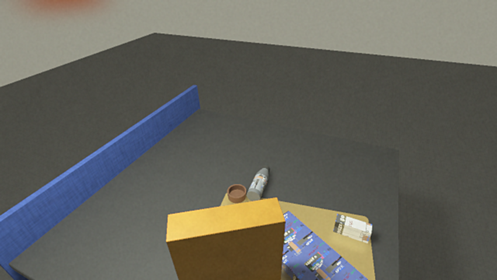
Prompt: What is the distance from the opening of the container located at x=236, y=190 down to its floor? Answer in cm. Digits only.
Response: 2.0

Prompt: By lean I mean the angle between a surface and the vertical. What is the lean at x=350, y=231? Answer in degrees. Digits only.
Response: 1

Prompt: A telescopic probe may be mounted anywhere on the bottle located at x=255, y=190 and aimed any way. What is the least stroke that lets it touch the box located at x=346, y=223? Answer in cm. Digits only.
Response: 22.8

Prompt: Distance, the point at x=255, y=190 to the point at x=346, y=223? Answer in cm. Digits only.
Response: 27.3

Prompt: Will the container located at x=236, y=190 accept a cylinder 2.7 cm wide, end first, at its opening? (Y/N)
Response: Y.

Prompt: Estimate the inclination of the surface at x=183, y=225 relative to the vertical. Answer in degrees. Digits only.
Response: 90

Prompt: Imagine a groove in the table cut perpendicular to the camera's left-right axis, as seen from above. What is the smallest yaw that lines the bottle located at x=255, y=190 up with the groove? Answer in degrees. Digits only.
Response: 20

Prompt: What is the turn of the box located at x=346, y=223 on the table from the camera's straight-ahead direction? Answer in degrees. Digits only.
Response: 64

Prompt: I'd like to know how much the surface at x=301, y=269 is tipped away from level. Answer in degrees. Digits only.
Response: 0

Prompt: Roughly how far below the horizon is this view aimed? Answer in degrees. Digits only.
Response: 35

